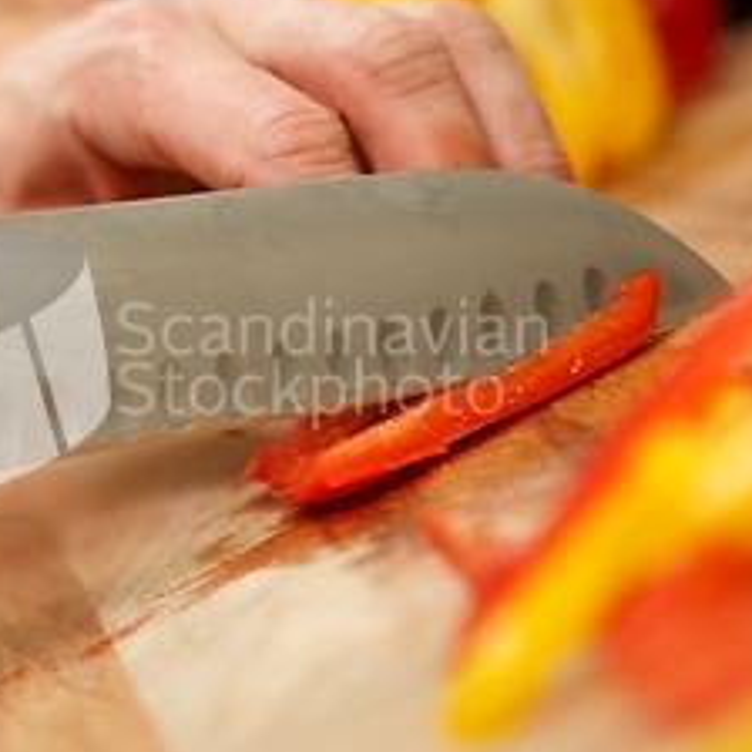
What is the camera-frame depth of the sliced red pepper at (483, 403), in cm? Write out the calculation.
Edge pixels: (251, 481), (660, 296)
True size across the line of sight ~ 7.2 cm
Size in the image = sqrt((660 - 251)**2 + (481 - 296)**2) = 449 px
Focal length ~ 2210 px
Distance = focal length * true size / size in the image = 2210 * 7.2 / 449 = 35.4 cm
